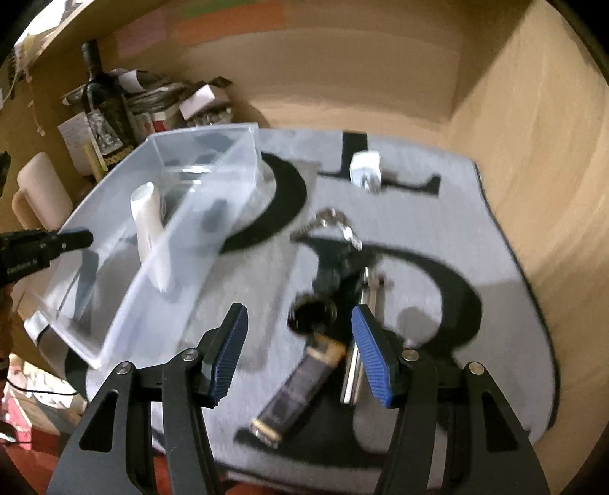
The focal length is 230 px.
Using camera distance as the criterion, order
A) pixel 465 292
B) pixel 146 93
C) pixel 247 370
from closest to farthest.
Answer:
pixel 247 370, pixel 465 292, pixel 146 93

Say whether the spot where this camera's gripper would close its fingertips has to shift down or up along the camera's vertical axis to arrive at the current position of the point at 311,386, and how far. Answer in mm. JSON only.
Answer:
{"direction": "down", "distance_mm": 46}

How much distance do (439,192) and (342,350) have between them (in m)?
0.249

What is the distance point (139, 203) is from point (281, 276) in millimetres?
177

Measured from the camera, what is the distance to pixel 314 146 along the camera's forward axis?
1.114 feet

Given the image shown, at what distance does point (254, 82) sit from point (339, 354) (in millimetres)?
458

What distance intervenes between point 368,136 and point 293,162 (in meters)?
0.148

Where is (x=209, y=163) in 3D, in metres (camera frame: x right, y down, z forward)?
(-0.117, -0.117, 0.277)

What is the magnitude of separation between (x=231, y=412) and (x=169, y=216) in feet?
0.724

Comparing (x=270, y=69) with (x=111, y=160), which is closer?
(x=111, y=160)

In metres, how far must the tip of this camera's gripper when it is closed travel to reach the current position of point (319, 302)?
0.027

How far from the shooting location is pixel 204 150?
26.1cm

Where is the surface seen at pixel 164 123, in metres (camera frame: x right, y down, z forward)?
(-0.242, -0.233, 0.326)

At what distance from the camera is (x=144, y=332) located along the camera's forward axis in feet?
0.376

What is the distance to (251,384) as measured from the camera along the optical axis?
140mm

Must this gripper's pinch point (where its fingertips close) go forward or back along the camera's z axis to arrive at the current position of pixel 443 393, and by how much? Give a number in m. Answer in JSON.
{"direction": "back", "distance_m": 0.071}

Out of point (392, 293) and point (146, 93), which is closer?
point (392, 293)

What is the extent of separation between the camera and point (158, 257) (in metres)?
0.124

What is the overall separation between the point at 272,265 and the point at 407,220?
6.04 inches

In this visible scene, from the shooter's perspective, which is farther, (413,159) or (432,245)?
(413,159)

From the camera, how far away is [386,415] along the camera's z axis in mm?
119

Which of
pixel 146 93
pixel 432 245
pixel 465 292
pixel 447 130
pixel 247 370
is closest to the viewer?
pixel 247 370

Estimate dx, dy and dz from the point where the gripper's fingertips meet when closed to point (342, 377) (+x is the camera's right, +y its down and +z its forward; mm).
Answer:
(28, 47, 10)

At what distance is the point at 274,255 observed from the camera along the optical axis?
0.211 metres

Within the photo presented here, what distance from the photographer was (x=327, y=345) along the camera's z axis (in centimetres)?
14.5

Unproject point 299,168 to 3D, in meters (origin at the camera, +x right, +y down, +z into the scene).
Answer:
(0.001, -0.114, 0.302)

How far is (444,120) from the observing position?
0.341 m
